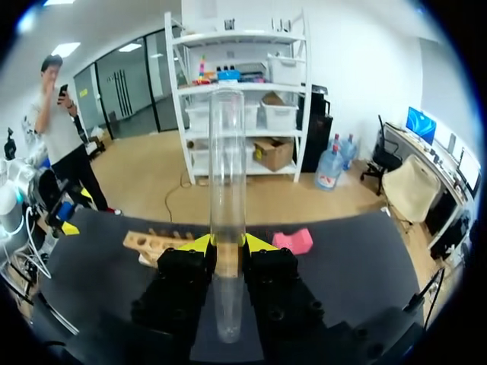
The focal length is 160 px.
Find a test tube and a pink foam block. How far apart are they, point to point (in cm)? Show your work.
Test tube: at (227, 131), depth ≈ 9.6 cm
Pink foam block: at (298, 242), depth ≈ 30.4 cm
Difference in the image plane ≈ 22.3 cm
Depth difference = 30.4 - 9.6 = 20.8 cm
Total distance = √(difference in the image plane² + depth difference²) = √(22.3² + 20.8²) = 30.5 cm
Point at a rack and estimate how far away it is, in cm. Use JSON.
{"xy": [186, 49], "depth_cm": 124.0}
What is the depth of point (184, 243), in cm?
26.0
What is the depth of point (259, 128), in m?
1.399
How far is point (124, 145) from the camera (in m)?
2.906
